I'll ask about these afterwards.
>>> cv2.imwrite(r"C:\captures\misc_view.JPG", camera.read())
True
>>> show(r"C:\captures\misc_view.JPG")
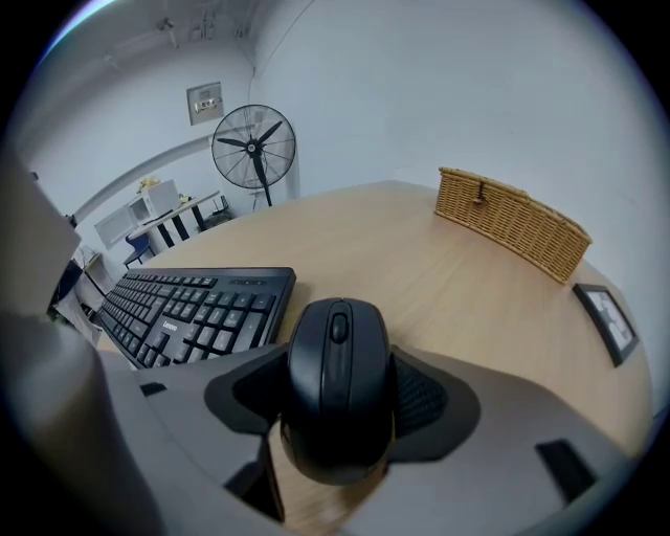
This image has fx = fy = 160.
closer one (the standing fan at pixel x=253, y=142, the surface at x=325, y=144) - The surface at x=325, y=144.
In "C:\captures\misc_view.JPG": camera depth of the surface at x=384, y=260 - 195 mm.
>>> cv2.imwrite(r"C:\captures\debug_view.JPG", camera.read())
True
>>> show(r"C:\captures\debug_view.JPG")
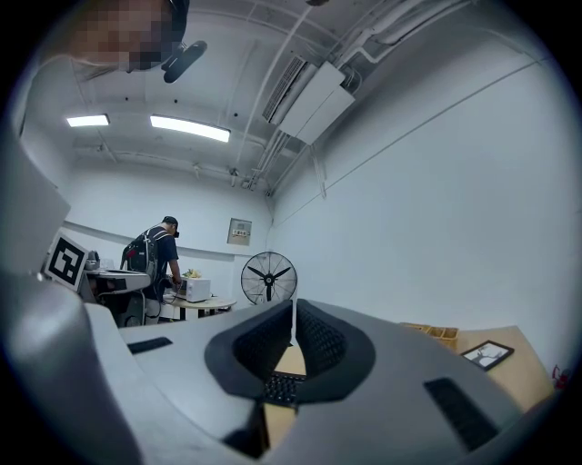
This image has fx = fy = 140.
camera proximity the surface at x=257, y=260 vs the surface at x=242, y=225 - The surface at x=257, y=260.
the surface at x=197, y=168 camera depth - 2068 mm.
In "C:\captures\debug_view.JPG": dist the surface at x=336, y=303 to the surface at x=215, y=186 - 3031 mm.
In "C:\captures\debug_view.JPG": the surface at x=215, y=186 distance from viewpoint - 2632 mm.
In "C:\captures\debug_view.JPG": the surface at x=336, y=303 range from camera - 1169 mm.
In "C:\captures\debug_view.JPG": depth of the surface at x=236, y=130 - 1755 mm.
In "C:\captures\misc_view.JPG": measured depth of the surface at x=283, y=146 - 1145 mm.
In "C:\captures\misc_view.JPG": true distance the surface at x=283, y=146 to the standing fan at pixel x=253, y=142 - 258 mm.
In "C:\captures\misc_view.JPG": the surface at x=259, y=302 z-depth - 122 mm.
